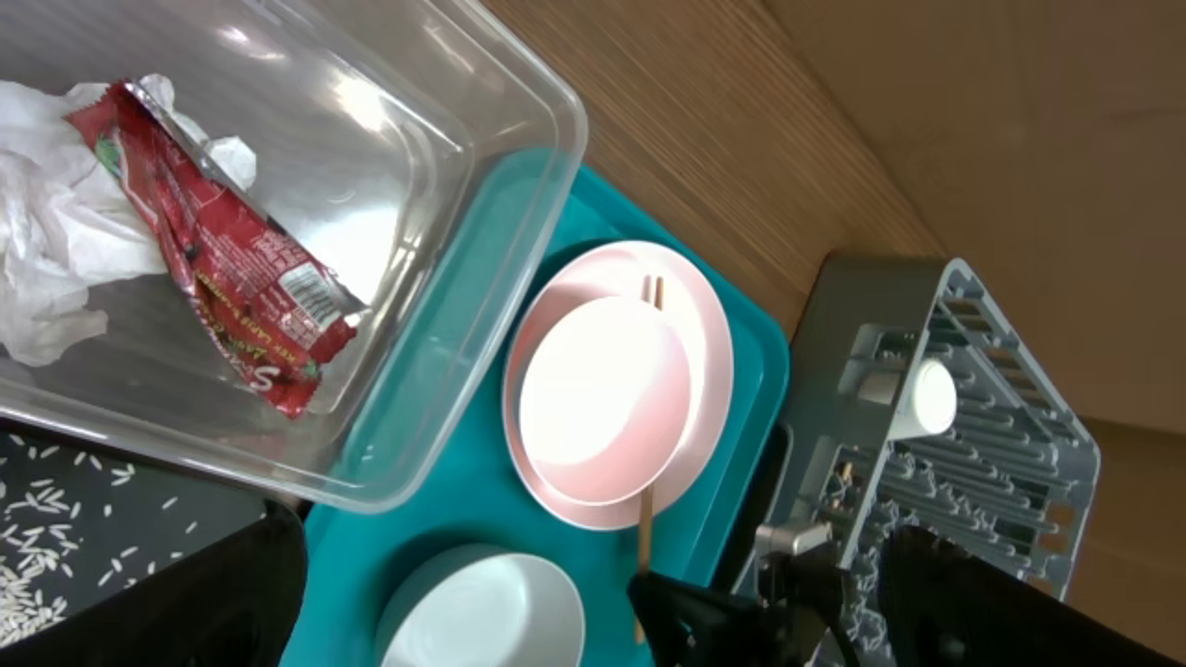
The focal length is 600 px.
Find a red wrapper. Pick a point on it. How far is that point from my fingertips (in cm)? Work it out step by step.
Where the fingertips would meet: pixel (590, 548), depth: about 9.5 cm
Red wrapper: pixel (265, 293), depth: about 26.1 cm
Forward = object depth - fingertip depth = 26.1 - 9.5 = 16.6 cm
Right of the fingertips: about -14.3 cm
Down from the fingertips: about -5.2 cm
Straight-line distance = sqrt(forward^2 + right^2 + down^2) = sqrt(16.6^2 + (-14.3)^2 + (-5.2)^2) = 22.5 cm
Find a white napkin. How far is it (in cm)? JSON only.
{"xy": [76, 238], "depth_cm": 21.4}
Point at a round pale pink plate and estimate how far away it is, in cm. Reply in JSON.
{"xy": [612, 269], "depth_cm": 38.2}
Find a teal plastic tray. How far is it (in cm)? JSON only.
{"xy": [471, 506], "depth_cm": 35.4}
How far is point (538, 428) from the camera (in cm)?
36.9
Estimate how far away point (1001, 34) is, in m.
0.393
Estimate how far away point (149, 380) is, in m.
0.256
